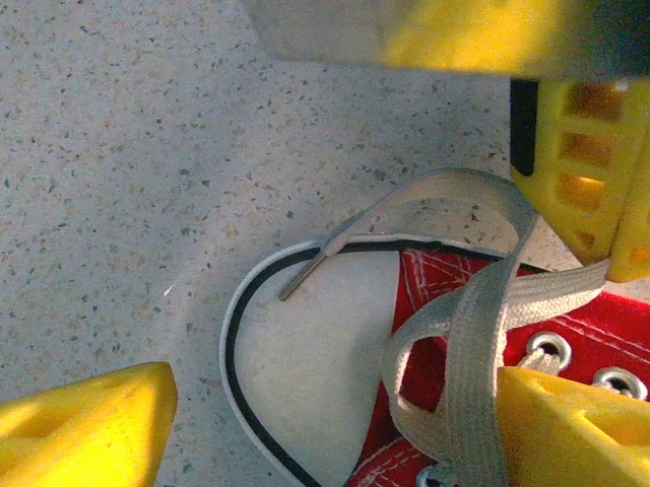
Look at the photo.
### distance from camera to the point at (179, 354)?
A. 4.1 inches
B. 6.1 inches
B. 6.1 inches

### I want to know how far the point at (519, 79) is from the point at (232, 66).
A. 22.6 inches
B. 5.4 inches
C. 46.3 inches
D. 11.0 inches
B. 5.4 inches

### Estimate the distance from the camera to the point at (289, 177).
A. 4.3 inches
B. 9.5 inches
C. 6.4 inches
C. 6.4 inches

